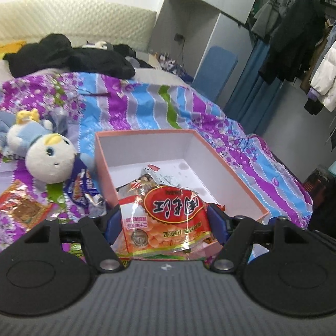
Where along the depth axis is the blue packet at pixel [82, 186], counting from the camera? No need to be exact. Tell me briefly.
About 37 centimetres from the camera.
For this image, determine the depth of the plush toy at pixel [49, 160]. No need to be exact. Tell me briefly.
The depth is 37 centimetres.
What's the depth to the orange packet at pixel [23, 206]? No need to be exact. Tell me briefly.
34 centimetres or so.
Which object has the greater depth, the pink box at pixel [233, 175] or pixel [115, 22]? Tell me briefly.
That's pixel [115, 22].
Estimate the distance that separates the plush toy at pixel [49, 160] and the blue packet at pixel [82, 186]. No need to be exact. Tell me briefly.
I get 10 centimetres.
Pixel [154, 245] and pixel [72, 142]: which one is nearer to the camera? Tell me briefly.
Closer: pixel [154, 245]
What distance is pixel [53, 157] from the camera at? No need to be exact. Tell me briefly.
Roughly 38 centimetres from the viewpoint.
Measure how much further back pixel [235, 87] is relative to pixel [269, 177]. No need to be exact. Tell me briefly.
156 centimetres behind.
